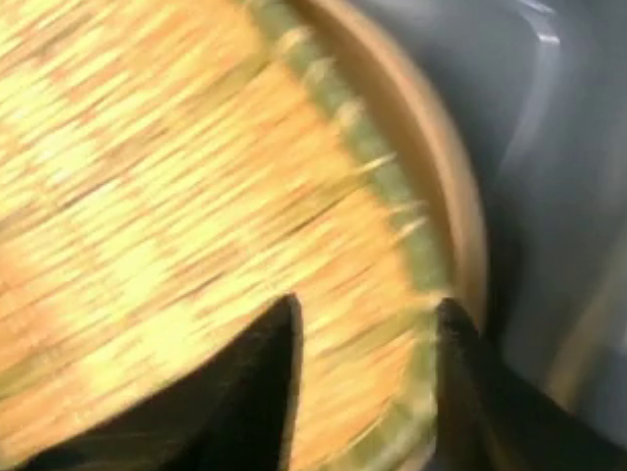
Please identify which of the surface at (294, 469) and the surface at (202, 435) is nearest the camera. the surface at (202, 435)
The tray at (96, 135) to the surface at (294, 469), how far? 124 mm
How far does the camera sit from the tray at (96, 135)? 267 mm
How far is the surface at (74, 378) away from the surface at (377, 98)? 135 mm
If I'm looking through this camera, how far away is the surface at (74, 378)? 272 mm
